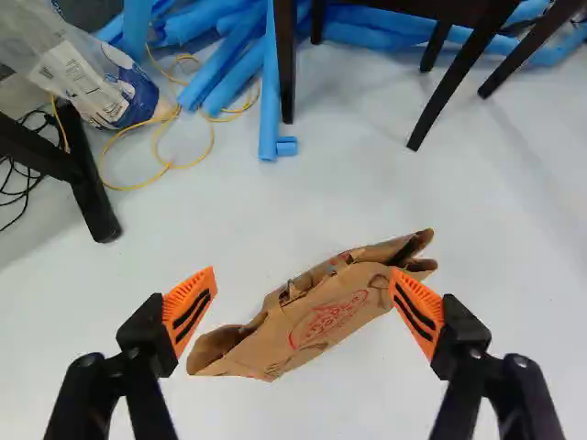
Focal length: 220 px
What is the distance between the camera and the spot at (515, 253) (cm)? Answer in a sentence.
The depth is 64.5cm.

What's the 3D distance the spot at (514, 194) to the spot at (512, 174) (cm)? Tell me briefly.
Roughly 7.3cm in a straight line.

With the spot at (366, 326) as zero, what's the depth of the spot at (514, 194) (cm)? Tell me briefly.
By about 9.9cm.

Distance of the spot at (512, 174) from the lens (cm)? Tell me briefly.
Looks like 71.2cm.

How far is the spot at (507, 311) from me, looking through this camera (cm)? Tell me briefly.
Around 60.3cm.

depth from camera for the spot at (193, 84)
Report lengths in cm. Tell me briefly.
Around 72.5cm.

